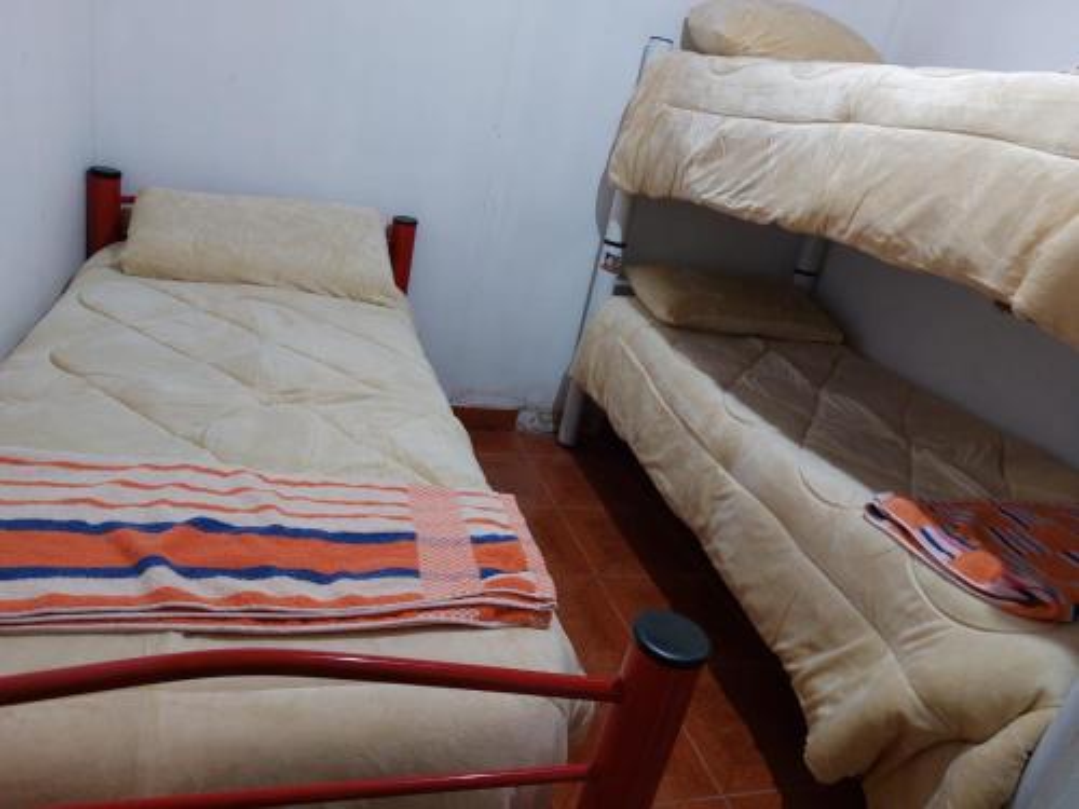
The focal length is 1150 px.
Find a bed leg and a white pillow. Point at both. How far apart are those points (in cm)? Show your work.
Bed leg: at (572, 415), depth ≈ 335.8 cm
White pillow: at (260, 244), depth ≈ 280.9 cm
Difference in the image plane ≈ 89.0 cm
Depth difference = 335.8 - 280.9 = 54.9 cm
Straight-line distance = sqrt(difference in the image plane^2 + depth difference^2) = sqrt(89.0^2 + 54.9^2) = 104.6 cm
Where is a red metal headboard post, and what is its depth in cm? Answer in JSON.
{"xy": [102, 208], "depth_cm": 284.0}
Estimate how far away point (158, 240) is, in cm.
272.8
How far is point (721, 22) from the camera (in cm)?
284.0
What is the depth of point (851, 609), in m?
2.078
